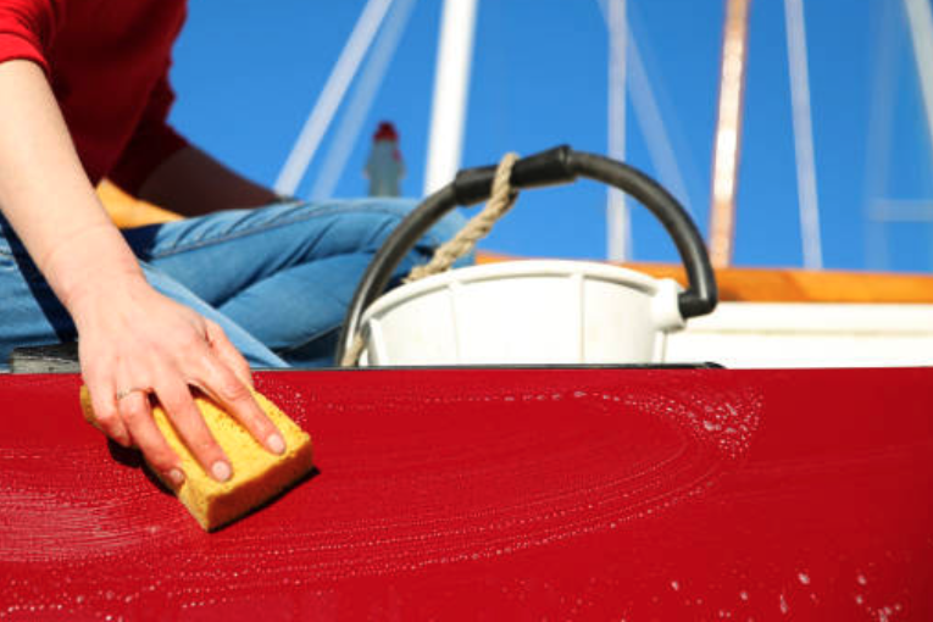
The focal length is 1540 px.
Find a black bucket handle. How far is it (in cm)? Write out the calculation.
Pixel: (537, 178)
Opposite edges: (383, 244), (687, 215)
Size in the image = sqrt((687 - 383)^2 + (244 - 215)^2) = 305 px
Physical size: about 27.8 cm
Distance = focal length * physical size / size in the image = 1540 * 27.8 / 305 = 140.4 cm
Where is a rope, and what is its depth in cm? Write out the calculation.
Pixel: (461, 239)
Opposite edges: (344, 364), (517, 156)
Size in the image = sqrt((517 - 344)^2 + (364 - 156)^2) = 271 px
Physical size: about 24.7 cm
Distance = focal length * physical size / size in the image = 1540 * 24.7 / 271 = 140.4 cm
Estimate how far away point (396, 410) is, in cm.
104.6
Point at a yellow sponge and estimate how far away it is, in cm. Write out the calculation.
Pixel: (243, 460)
Opposite edges: (87, 418), (304, 475)
Size in the image = sqrt((304 - 87)^2 + (475 - 418)^2) = 224 px
Physical size: about 14.0 cm
Distance = focal length * physical size / size in the image = 1540 * 14.0 / 224 = 96.2 cm
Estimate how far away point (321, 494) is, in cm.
97.8
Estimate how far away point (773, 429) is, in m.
1.024
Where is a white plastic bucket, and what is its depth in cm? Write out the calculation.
Pixel: (525, 316)
Opposite edges: (361, 323), (678, 309)
Size in the image = sqrt((678 - 361)^2 + (323 - 309)^2) = 317 px
Physical size: about 27.1 cm
Distance = focal length * physical size / size in the image = 1540 * 27.1 / 317 = 131.7 cm
